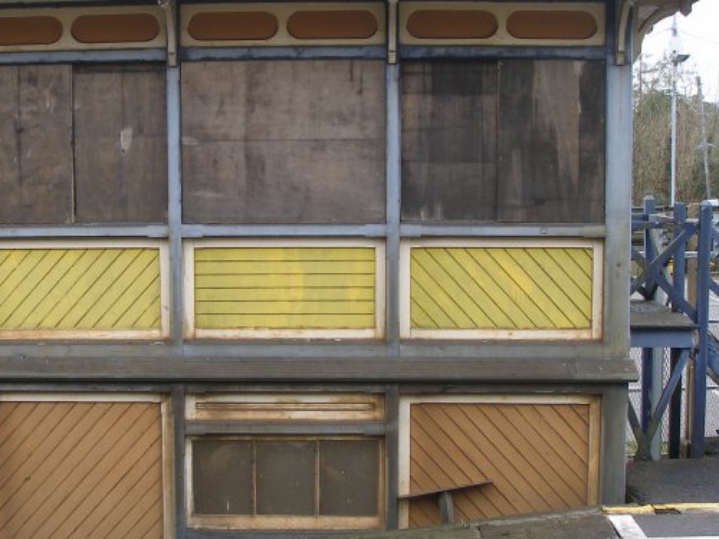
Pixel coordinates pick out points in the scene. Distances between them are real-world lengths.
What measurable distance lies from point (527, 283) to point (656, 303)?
251 cm

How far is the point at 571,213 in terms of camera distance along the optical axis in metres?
6.13

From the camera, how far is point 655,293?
27.2 feet

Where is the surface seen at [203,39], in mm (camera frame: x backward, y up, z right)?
(-6003, 1643, -1115)

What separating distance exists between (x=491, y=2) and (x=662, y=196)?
3272 cm

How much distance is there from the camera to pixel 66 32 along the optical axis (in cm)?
600

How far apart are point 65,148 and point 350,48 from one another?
2.19 metres

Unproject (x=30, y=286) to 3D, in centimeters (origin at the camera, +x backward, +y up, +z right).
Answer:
(-611, -13, -242)

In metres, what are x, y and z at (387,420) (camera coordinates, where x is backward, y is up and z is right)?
(-6.15, -1.09, 0.20)

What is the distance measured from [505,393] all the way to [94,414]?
3011mm

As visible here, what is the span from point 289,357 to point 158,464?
50.7 inches

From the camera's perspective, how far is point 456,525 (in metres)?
5.80

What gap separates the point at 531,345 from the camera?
242 inches

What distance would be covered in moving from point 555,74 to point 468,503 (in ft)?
10.3

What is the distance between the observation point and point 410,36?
6031 millimetres

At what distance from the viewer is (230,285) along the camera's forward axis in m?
6.10

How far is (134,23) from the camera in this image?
19.6ft

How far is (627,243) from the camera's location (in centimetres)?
608
